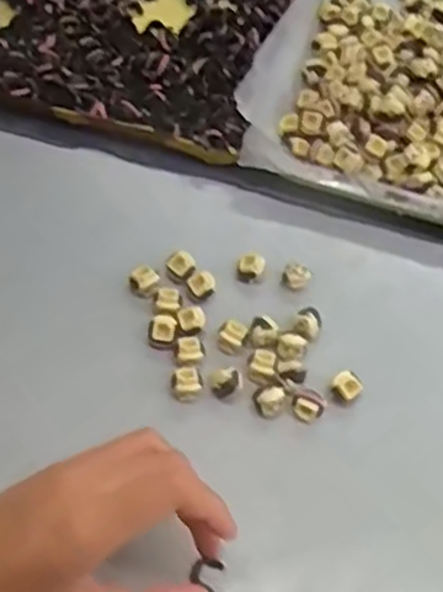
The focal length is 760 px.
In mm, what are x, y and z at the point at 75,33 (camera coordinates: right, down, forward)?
(-102, -182, 517)

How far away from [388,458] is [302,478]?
4.8 centimetres

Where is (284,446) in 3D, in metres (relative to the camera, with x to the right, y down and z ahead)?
(0.032, 0.078, 0.401)

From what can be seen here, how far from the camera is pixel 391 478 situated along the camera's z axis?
0.401 meters

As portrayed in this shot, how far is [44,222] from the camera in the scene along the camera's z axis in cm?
47.6

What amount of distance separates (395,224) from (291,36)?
5.92 inches

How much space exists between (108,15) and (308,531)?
1.195 ft

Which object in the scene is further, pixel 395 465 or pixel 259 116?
pixel 259 116

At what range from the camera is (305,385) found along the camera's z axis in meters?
0.409

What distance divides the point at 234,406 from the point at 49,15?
31.2 cm

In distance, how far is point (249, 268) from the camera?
17.25 inches

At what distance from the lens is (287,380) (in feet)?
1.328

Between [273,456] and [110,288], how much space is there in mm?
138

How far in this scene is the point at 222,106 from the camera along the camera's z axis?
0.494m

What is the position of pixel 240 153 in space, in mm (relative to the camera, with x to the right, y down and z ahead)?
(11, -88, 471)

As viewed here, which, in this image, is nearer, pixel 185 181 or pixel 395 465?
pixel 395 465

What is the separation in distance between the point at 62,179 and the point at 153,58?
102 mm

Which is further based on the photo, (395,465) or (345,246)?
(345,246)

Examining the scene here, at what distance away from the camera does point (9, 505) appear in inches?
12.28

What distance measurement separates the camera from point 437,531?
38.9cm

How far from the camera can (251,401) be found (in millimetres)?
406
